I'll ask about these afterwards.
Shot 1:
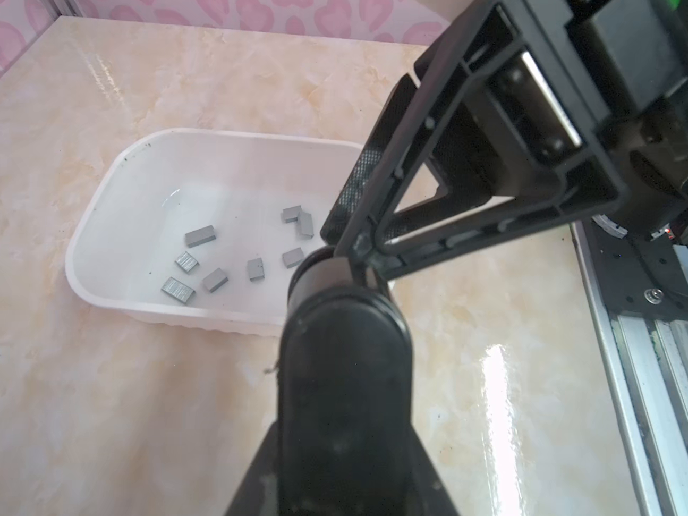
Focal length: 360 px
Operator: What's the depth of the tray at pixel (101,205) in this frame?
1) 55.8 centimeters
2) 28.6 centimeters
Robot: 2
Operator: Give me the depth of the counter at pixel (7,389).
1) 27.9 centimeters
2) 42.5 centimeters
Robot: 1
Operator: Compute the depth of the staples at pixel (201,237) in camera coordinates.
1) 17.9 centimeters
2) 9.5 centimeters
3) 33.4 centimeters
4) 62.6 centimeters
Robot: 3
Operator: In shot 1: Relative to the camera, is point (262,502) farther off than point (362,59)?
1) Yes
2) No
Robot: 2
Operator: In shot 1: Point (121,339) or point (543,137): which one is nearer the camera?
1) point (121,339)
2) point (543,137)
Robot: 2
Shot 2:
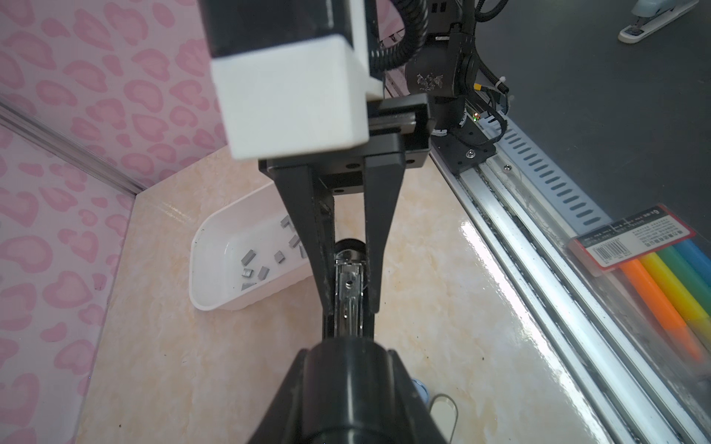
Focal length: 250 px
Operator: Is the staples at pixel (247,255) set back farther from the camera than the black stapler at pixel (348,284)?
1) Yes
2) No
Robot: 1
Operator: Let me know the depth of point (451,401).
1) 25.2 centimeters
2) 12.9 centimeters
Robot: 1
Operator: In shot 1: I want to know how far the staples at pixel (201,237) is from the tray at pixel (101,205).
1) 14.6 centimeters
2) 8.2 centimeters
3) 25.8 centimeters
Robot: 2
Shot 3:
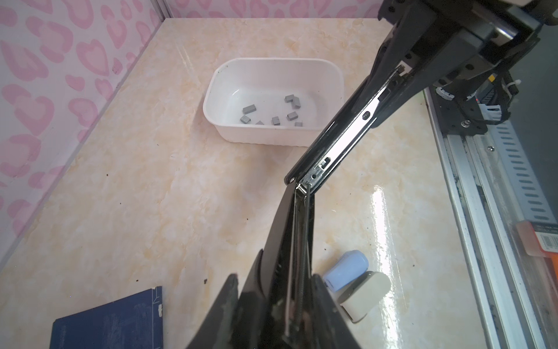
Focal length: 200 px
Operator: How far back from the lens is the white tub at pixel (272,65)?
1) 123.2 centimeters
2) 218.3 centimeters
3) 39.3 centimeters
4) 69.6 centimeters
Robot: 3
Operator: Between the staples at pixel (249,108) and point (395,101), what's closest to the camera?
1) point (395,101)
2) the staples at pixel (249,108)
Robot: 1
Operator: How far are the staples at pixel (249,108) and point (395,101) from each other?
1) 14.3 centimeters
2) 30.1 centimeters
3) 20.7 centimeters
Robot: 2
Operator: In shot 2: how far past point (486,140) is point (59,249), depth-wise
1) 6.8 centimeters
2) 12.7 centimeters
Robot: 2
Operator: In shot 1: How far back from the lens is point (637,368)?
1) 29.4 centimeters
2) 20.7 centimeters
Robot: 1
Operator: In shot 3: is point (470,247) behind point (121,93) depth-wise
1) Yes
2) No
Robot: 2
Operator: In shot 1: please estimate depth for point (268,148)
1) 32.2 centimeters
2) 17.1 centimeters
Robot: 1
